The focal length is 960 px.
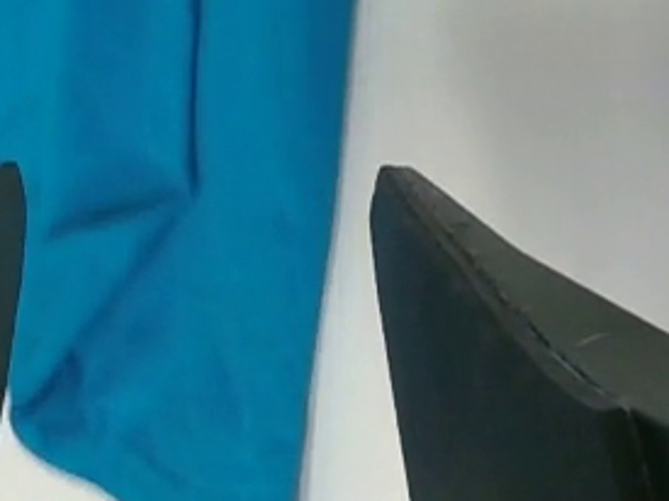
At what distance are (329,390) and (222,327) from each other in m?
0.036

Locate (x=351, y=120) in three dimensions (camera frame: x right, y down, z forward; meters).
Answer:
(0.004, -0.033, 0.240)

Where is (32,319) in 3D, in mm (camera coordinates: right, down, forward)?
(-102, 24, 314)

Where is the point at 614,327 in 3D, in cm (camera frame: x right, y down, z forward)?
(2.7, 0.7, 9.9)

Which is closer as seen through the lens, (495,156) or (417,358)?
(417,358)

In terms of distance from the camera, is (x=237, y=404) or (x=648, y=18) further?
(x=237, y=404)

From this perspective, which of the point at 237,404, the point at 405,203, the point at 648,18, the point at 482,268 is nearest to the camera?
the point at 482,268

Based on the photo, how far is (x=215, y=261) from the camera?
267mm

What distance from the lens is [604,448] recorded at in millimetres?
78

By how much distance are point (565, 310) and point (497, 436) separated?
0.015m

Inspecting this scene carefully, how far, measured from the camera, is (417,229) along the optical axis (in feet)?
0.420

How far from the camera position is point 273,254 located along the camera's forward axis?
25.7 cm

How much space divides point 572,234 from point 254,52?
0.295ft

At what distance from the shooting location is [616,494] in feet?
0.250

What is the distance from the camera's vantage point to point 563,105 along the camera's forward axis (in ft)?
0.686

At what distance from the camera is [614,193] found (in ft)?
0.676

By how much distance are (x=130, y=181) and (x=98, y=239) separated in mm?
24

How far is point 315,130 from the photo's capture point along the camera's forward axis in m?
0.242

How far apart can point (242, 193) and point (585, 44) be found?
9.7 centimetres

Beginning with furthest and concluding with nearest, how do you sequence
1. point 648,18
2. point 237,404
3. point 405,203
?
1. point 237,404
2. point 648,18
3. point 405,203

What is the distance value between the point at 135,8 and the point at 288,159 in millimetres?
66

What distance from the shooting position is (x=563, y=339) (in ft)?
0.311

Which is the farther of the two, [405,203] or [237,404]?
[237,404]
